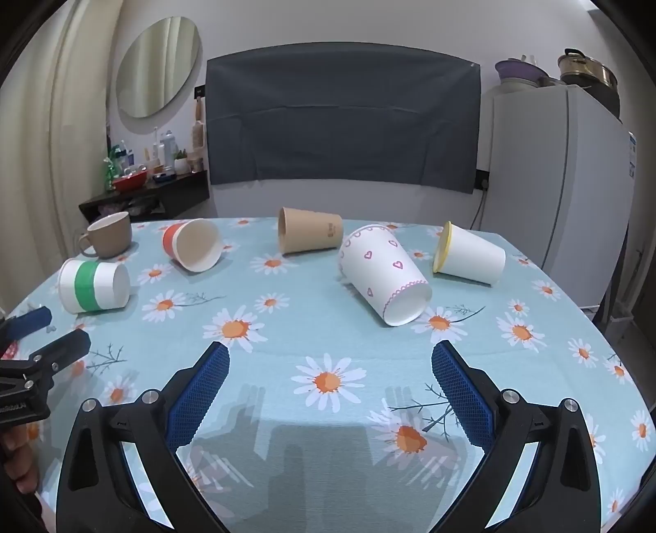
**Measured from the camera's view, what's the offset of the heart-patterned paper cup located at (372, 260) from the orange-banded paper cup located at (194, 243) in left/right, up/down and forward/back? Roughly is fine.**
22 centimetres right, 3 centimetres down, 7 centimetres back

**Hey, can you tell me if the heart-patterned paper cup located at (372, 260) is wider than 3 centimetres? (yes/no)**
yes

